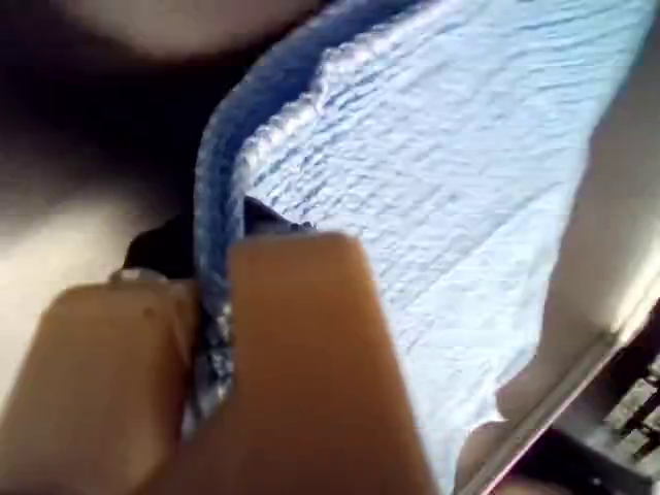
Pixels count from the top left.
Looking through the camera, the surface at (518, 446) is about 0.626 meters away.
